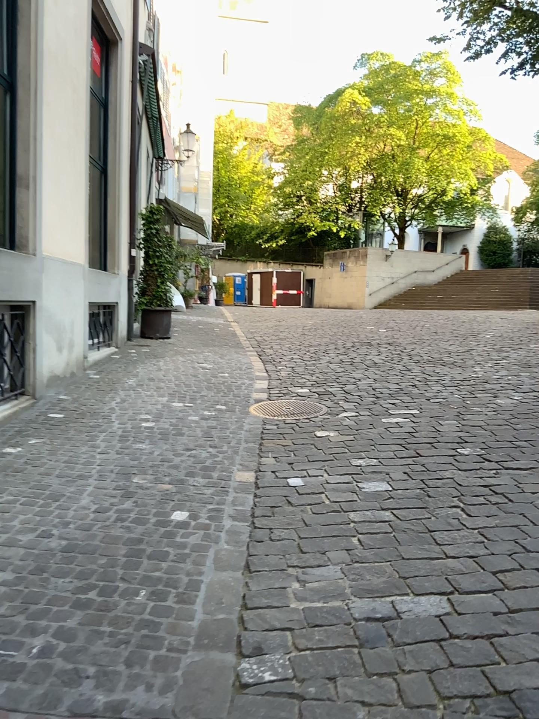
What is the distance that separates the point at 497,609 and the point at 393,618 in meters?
0.42

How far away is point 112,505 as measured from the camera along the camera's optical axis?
3.15m

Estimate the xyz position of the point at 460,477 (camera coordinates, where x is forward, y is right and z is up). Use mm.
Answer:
(3717, 1193, -781)

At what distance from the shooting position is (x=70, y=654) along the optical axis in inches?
77.9

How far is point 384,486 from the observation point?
3568 mm

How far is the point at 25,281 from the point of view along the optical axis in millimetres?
4605

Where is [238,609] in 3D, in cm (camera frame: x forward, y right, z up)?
(227, -11, -98)

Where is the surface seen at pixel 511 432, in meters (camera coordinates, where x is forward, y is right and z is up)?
(4.61, 1.87, -0.62)

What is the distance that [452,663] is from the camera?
6.57ft

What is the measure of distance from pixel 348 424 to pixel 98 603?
9.52ft

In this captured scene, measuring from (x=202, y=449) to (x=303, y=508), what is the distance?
3.70 feet

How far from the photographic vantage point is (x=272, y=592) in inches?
93.8

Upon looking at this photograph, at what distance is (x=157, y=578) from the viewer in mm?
2447

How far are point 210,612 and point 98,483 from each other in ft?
4.78

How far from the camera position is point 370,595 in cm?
237

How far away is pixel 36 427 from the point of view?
4484 millimetres

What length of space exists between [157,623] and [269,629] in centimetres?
40
